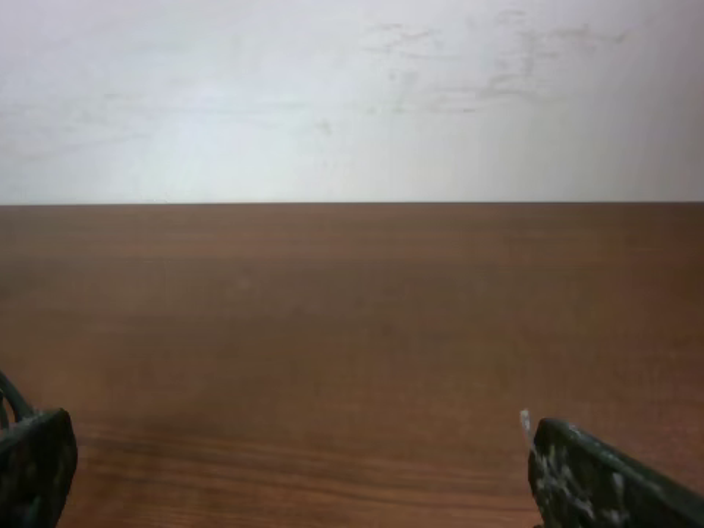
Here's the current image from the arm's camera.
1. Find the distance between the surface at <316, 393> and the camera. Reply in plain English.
Estimated at 33.4 centimetres.
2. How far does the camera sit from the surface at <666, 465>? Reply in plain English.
28.8 centimetres or so.
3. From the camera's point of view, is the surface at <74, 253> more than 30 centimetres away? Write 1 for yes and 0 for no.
1
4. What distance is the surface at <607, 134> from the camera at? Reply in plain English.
That's 58.1 centimetres.
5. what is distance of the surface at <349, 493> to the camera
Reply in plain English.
The surface at <349, 493> sits about 26.8 centimetres away.
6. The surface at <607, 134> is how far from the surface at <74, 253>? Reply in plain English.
About 63.5 centimetres.
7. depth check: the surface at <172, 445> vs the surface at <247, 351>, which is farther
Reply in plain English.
The surface at <247, 351> sits farther back.
